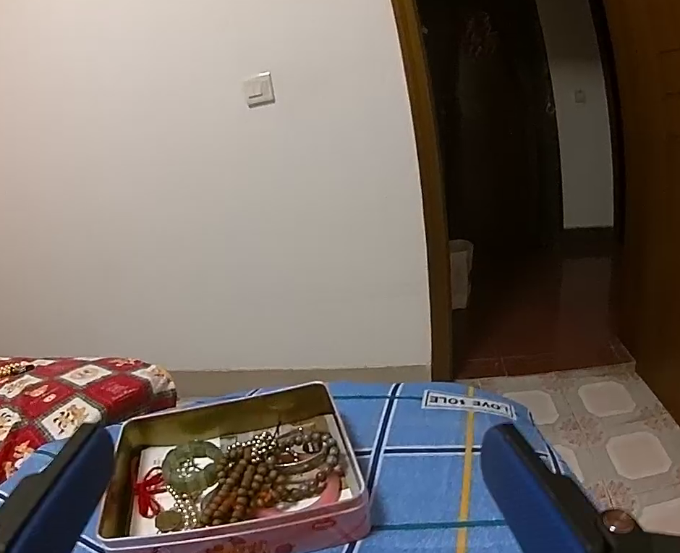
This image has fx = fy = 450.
1. What depth would a depth sensor at the camera report for the pink tin box @ 234,538? Use m. Answer in JSON.
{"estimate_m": 0.25}
2. Hey, which is nearer the camera, the spot at 38,504 or the spot at 566,103? Answer in JSON.
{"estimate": "spot at 38,504"}
3. Which has the larger depth value, the spot at 453,151 or the spot at 162,121? Answer in JSON.
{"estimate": "spot at 453,151"}
4. distance camera the spot at 147,54
Use m. Answer in JSON.
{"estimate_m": 1.23}
5. Determine whether the spot at 393,358 is positioned at a distance of less than 3 m from the camera. Answer in JSON.
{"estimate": true}
6. Looking at this photo, what's the depth of the spot at 56,344? Use m. Answer in JSON.
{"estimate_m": 1.60}
7. Give an estimate of the distance between the spot at 162,121 and the pink tin box @ 234,538. Use m. Answer in JSON.
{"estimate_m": 1.34}
